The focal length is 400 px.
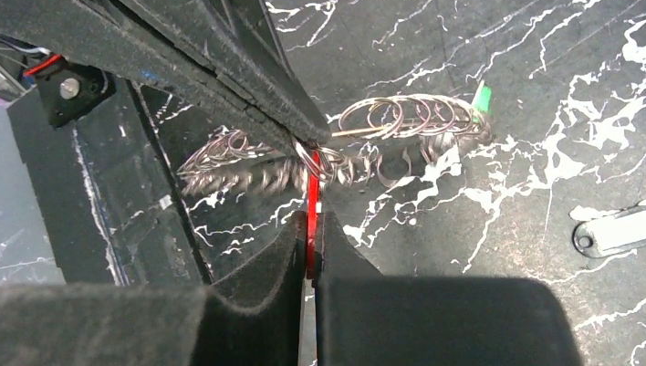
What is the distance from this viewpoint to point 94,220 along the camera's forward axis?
1.082ft

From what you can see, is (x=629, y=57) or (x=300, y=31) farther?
(x=300, y=31)

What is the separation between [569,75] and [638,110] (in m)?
0.04

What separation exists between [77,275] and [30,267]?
52 millimetres

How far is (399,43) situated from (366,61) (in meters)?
0.03

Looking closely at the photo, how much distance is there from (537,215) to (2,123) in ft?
1.53

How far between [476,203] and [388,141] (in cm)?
7.0

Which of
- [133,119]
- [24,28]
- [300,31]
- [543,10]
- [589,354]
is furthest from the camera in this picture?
[133,119]

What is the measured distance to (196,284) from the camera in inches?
11.69

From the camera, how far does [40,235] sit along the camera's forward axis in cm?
34.5

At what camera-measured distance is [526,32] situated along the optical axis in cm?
25.2

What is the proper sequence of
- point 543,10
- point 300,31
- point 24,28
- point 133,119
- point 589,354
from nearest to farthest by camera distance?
point 24,28, point 589,354, point 543,10, point 300,31, point 133,119

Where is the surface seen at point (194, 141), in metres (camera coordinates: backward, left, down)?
(-0.315, 0.101, -0.033)

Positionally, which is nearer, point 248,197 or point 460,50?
point 460,50

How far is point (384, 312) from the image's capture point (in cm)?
3.2

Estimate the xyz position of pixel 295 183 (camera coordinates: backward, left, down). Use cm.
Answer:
(-28.4, 2.0, 0.0)

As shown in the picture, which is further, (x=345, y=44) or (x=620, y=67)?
(x=345, y=44)

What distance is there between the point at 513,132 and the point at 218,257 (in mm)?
220

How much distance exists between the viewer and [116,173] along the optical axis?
1.096 feet

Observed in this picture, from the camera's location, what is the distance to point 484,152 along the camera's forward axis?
0.817 feet

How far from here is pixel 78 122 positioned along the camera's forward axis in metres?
0.36

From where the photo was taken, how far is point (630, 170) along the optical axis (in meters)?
0.22

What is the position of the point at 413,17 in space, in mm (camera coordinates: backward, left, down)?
(-276, -65, -118)
